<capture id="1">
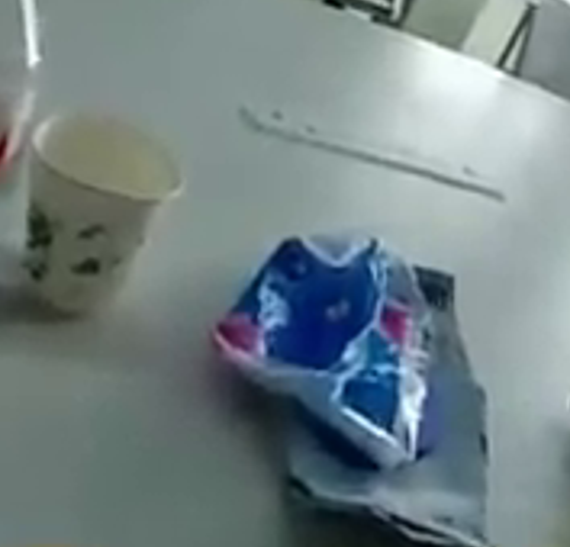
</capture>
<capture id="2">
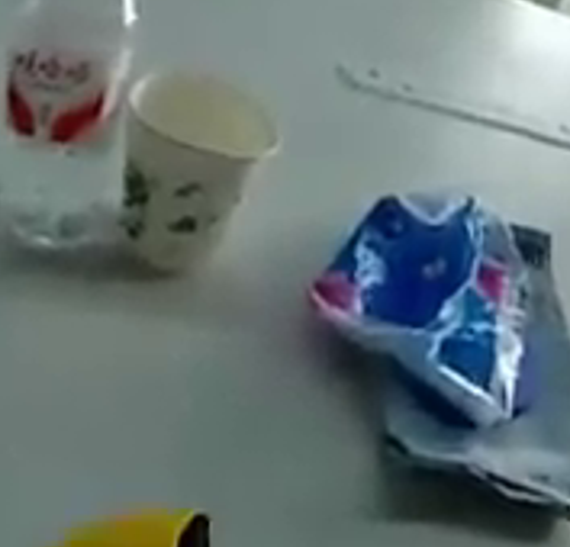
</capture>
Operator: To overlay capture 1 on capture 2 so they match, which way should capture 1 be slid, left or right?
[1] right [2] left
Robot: [1] right
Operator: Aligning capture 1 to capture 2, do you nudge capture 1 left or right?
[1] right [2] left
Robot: [1] right
